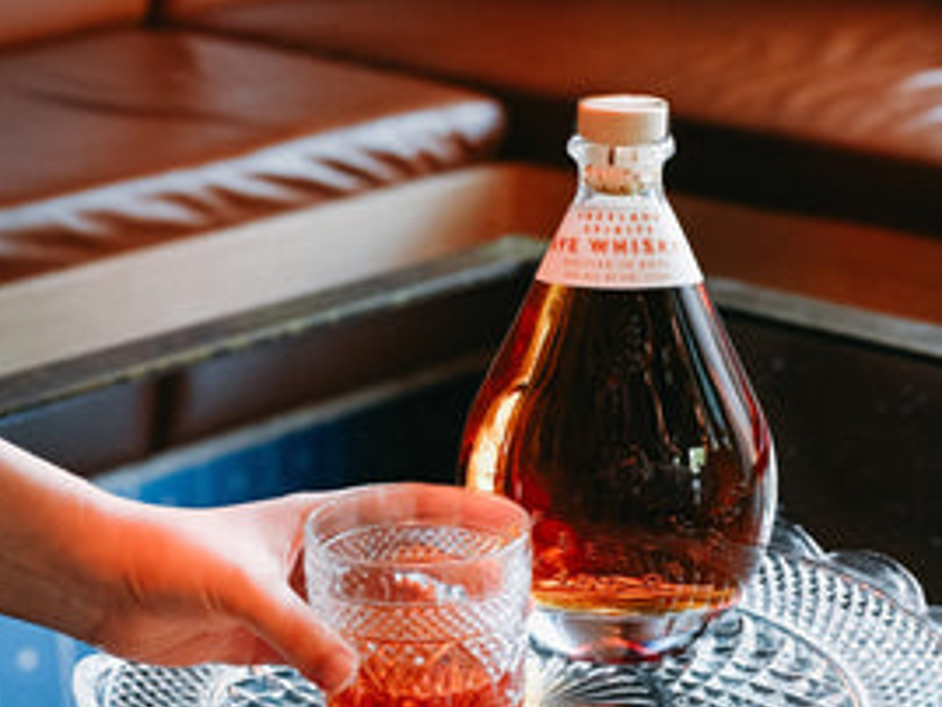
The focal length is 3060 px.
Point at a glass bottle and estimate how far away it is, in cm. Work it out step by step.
Position in the image: (625, 411)
Edge pixels: (611, 96), (632, 656)
Size in the image = sqrt((632 - 611)^2 + (656 - 96)^2) = 560 px
Physical size ≈ 21.1 cm
Depth = focal length * physical size / size in the image = 3060 * 21.1 / 560 = 115.3 cm
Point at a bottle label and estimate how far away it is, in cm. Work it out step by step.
Position in the image: (621, 246)
Edge pixels: (548, 250), (688, 246)
Size in the image = sqrt((688 - 548)^2 + (250 - 246)^2) = 140 px
Physical size ≈ 5.2 cm
Depth = focal length * physical size / size in the image = 3060 * 5.2 / 140 = 113.7 cm
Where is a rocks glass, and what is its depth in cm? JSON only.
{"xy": [421, 631], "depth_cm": 104.9}
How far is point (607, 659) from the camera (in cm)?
115.1
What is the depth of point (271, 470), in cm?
144.9
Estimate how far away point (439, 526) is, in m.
1.098
